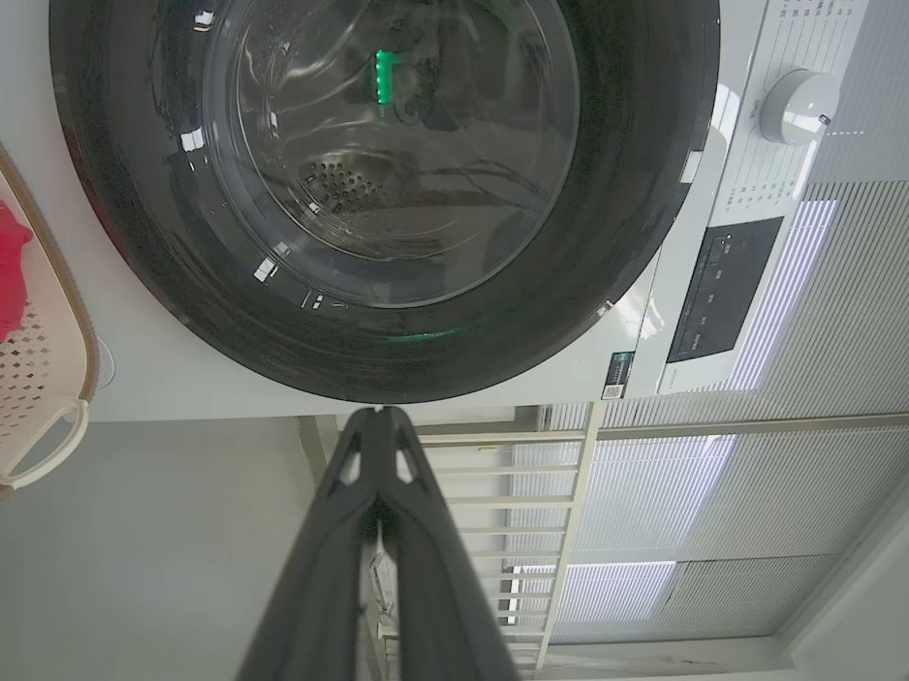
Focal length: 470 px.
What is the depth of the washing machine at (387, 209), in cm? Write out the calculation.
True span ≈ 61.7 cm
Edge pixels: (94, 209), (796, 209)
Span in pixels = 796 - 94 = 702 px
Distance from the camera = focal length · true span / span in pixels = 470 · 61.7 / 702 = 41.3 cm
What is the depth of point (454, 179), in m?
0.43
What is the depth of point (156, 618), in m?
0.85
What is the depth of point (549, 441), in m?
1.87
